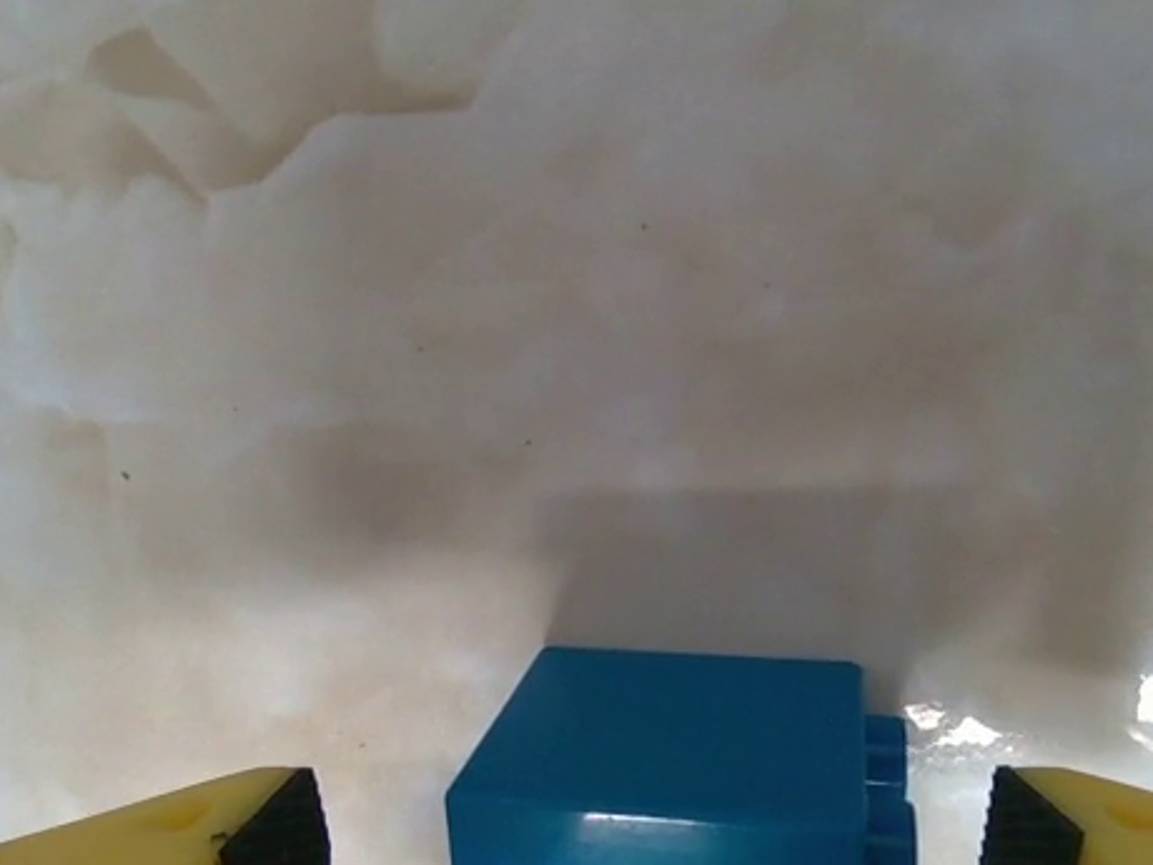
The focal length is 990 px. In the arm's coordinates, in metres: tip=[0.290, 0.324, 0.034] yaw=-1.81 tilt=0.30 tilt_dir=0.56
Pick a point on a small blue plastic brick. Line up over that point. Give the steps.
Small blue plastic brick: pixel (657, 796)
Going straight down, the gripper lands at: (658, 817)
Gap right in the picture ≈ 0.000 m
Gap up in the picture ≈ 0.004 m
Picture right, in the arm's axes = (cos(yaw), sin(yaw)) = (cos(-1.81), sin(-1.81)) = (-0.237, -0.972)
Picture up, in the arm's axes = (-sin(yaw), cos(yaw)) = (0.972, -0.237)
Move = gap right · picture right + gap up · picture up = 0.000 · (-0.237, -0.972) + 0.004 · (0.972, -0.237) = (0.004, -0.001) m
Target = tip + move = (0.290, 0.324) + (0.004, -0.001) = (0.294, 0.323) m
Length of the move = √(0.004² + (-0.001)²) = 0.004 m
Lined up before the move (within 0.02 m)? 0.004 < 0.02, so yes
